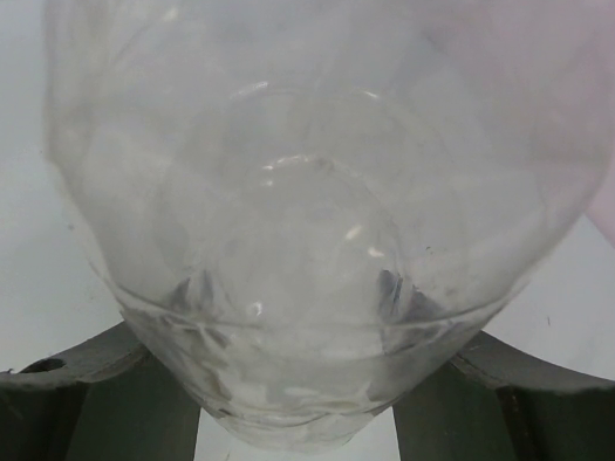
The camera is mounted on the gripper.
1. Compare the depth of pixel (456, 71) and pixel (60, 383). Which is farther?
Pixel (456, 71)
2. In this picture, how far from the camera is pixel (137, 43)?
Roughly 39.4 centimeters
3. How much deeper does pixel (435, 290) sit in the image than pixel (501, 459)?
Roughly 34.2 centimeters
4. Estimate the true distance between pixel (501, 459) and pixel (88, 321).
Roughly 28.0 centimeters
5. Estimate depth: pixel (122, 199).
Roughly 33.3 centimeters
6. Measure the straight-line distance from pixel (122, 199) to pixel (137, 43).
Roughly 15.2 centimeters
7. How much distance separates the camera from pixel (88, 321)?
Roughly 28.6 centimeters
